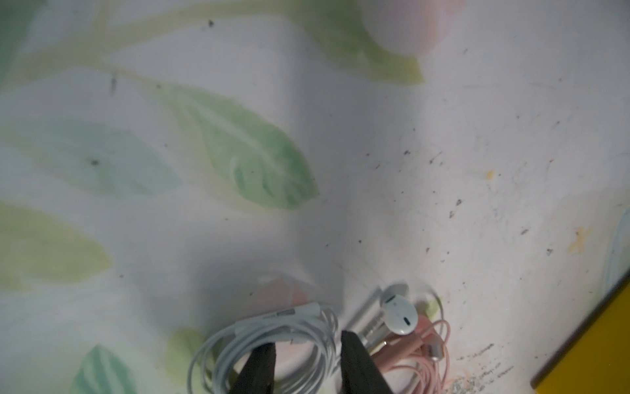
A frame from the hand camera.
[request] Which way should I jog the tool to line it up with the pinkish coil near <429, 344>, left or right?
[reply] right
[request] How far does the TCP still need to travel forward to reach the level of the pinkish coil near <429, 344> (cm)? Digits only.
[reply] 0.8
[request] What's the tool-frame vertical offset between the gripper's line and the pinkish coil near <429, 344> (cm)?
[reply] down 1.7
